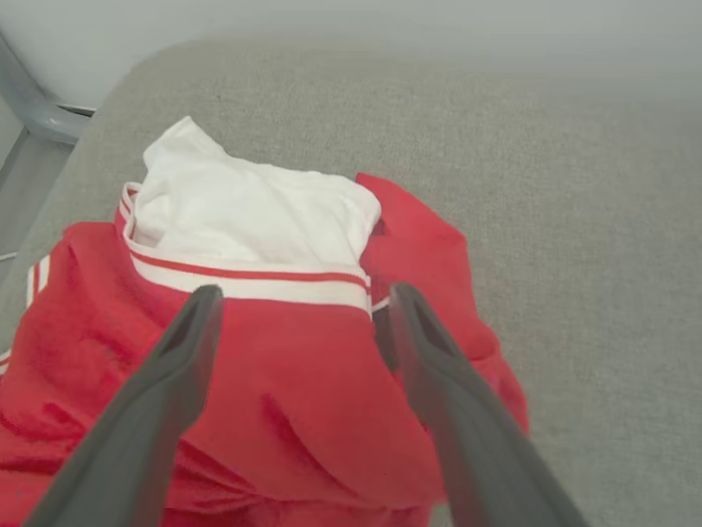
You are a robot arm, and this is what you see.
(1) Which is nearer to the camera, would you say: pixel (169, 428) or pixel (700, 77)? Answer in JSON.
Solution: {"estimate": "pixel (169, 428)"}
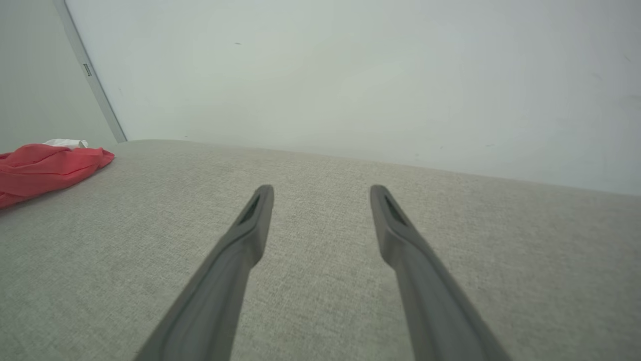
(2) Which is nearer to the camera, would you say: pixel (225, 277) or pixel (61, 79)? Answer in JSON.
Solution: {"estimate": "pixel (225, 277)"}
